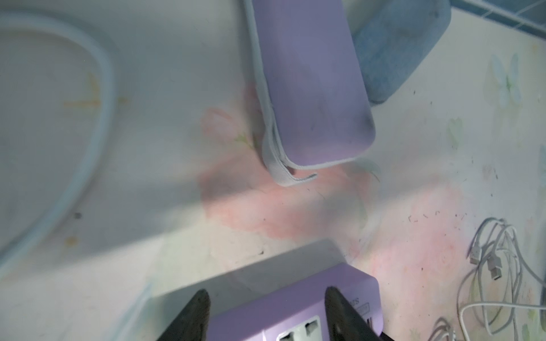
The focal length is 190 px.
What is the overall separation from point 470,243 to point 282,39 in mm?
365

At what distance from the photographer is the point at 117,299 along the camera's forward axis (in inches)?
4.48

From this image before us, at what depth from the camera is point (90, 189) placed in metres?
0.109

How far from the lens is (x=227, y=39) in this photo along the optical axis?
5.49 inches

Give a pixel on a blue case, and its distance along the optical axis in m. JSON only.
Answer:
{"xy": [398, 44], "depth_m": 0.166}

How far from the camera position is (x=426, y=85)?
0.765ft

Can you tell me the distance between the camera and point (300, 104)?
11.3 centimetres

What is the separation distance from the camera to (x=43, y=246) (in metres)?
0.101

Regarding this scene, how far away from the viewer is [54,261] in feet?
0.338

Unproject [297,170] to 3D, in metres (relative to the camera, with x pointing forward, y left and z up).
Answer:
(0.132, -0.021, 0.007)

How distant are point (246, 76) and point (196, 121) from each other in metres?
0.051

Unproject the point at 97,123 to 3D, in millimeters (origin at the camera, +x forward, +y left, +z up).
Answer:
(111, 98, 32)

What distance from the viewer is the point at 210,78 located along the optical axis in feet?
0.442

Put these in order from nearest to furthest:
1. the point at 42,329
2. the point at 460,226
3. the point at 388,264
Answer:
1. the point at 42,329
2. the point at 388,264
3. the point at 460,226

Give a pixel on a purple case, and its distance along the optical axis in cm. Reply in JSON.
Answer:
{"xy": [310, 89], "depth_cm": 11.6}

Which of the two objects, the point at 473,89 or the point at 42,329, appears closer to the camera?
the point at 42,329

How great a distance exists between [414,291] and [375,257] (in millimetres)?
80

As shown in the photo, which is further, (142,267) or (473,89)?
(473,89)

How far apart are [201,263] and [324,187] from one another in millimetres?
115
